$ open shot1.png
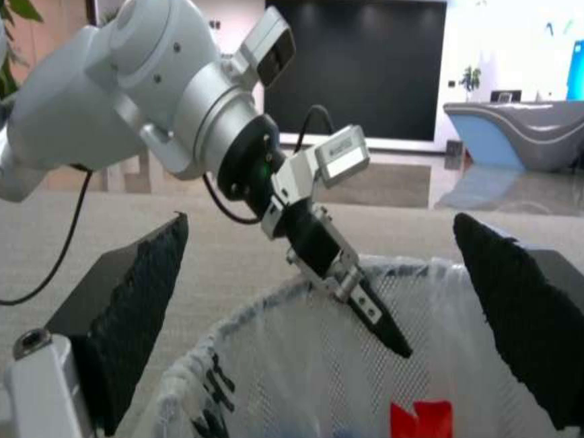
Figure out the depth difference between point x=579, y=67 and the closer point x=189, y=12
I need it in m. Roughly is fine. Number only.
4.2
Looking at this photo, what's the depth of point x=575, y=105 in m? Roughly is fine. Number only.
4.2
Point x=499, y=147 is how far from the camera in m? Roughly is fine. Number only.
4.6
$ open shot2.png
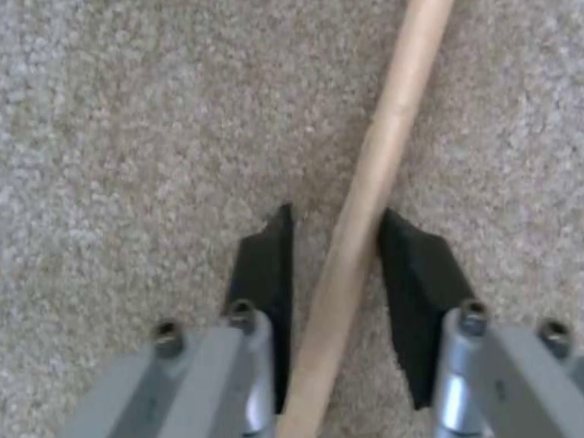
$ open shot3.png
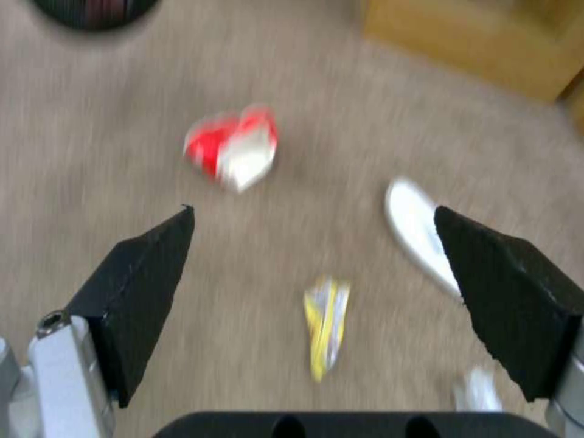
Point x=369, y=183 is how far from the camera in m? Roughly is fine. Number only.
0.5
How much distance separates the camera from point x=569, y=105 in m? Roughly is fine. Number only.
0.8
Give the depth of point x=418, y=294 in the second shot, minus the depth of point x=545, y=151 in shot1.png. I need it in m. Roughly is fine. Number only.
-4.3
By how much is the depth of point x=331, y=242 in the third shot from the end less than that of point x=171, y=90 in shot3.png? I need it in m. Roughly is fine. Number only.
0.3
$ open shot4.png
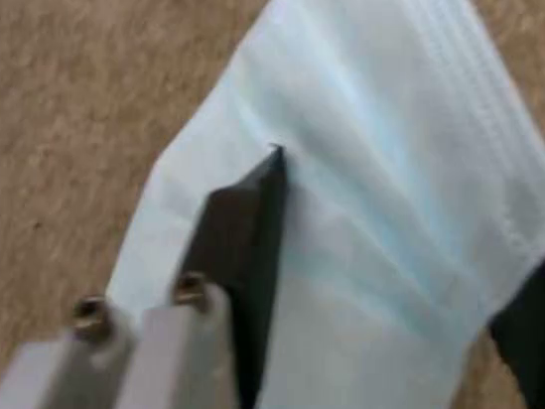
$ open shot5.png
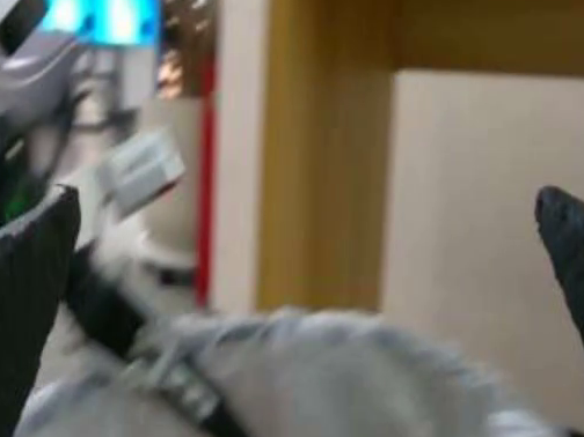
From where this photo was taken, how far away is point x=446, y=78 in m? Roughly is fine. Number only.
1.2
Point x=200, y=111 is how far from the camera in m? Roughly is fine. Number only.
1.8
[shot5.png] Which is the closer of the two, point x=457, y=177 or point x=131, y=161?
point x=131, y=161
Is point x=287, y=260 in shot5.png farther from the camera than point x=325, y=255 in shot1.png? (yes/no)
yes
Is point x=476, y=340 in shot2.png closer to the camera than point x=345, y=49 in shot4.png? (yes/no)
yes
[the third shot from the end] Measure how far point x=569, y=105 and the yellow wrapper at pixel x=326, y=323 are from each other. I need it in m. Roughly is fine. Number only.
0.9
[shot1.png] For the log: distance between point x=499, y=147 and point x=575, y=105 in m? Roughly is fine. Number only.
0.9
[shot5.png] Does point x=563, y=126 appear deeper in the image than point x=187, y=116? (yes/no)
no
